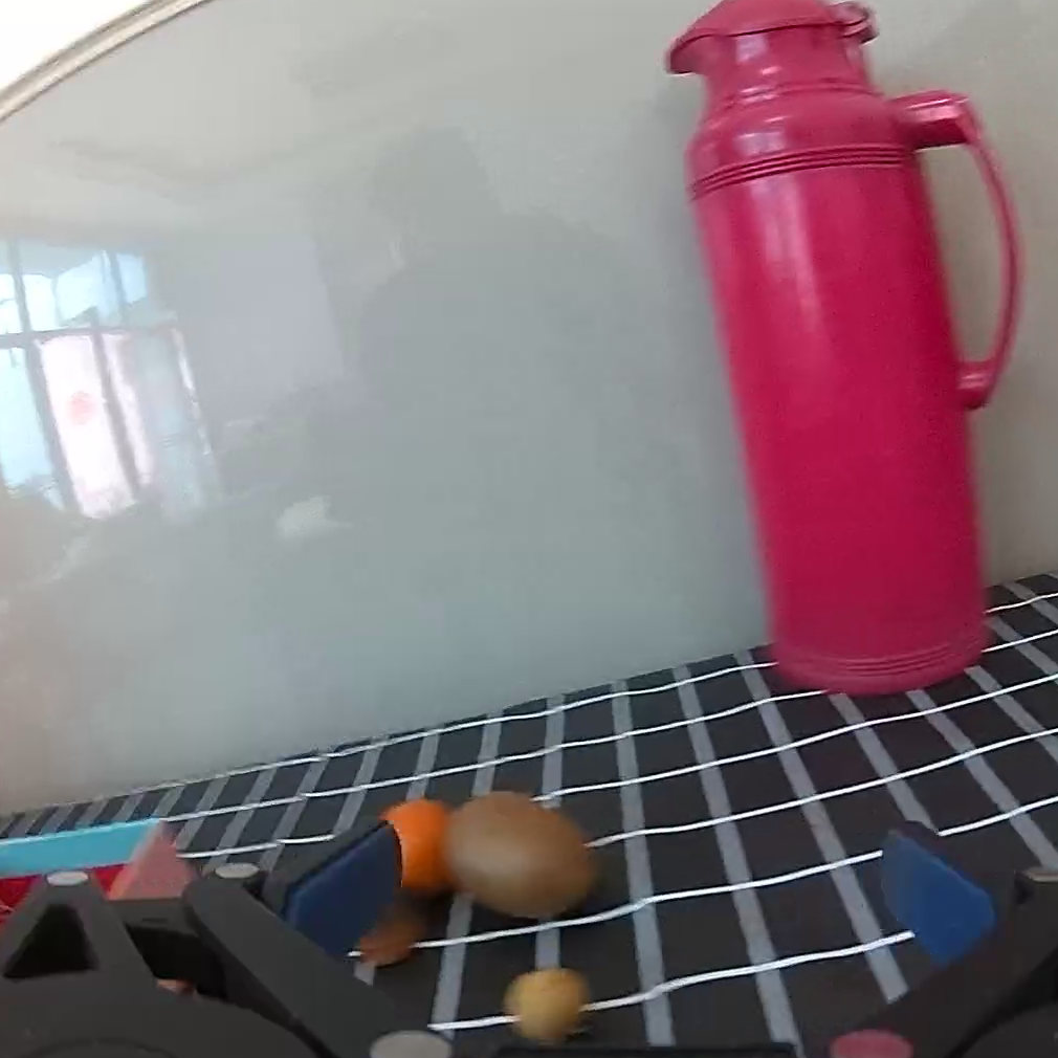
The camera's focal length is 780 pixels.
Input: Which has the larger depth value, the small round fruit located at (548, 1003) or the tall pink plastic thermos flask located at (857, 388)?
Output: Farther: the tall pink plastic thermos flask
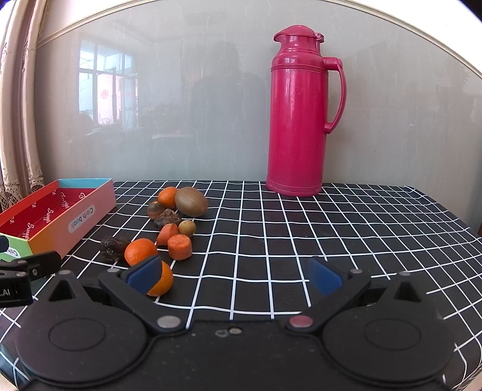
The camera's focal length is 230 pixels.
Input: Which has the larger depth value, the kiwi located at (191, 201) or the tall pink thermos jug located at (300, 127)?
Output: Farther: the tall pink thermos jug
